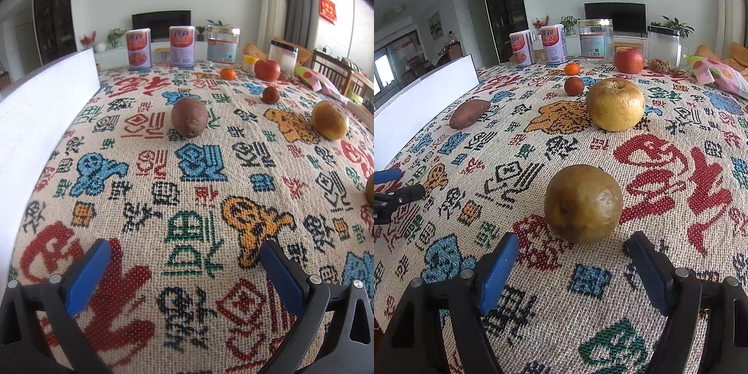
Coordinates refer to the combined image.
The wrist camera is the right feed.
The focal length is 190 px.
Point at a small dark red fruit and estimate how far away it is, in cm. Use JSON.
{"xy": [573, 86], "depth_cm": 26.6}
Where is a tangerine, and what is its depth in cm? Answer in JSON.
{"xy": [572, 69], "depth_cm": 35.2}
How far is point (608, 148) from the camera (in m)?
0.187
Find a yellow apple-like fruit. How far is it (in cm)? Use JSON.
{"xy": [615, 104], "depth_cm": 16.9}
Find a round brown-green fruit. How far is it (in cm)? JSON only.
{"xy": [583, 203], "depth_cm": 9.8}
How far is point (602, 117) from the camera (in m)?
0.184
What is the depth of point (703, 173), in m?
0.152
